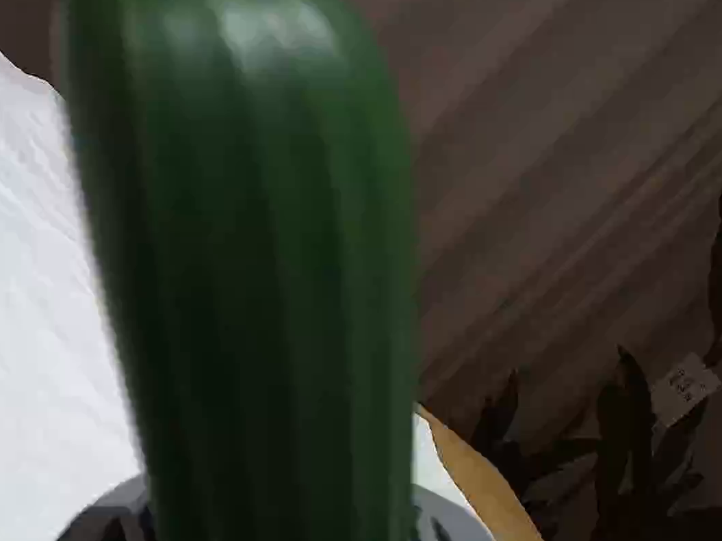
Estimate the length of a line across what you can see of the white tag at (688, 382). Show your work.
Physical size: about 12.2 cm
Opposite edges: (654, 410), (708, 367)
Size in the image = sqrt((708 - 654)^2 + (410 - 367)^2) = 69 px
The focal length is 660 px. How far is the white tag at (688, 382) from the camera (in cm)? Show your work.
Depth = focal length * physical size / size in the image = 660 * 12.2 / 69 = 116.7 cm
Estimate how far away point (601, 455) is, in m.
1.110
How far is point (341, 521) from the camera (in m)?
0.067
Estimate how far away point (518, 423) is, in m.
1.473
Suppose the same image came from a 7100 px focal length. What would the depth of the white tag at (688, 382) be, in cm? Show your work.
Depth = focal length * physical size / size in the image = 7100 * 12.2 / 69 = 1255.4 cm
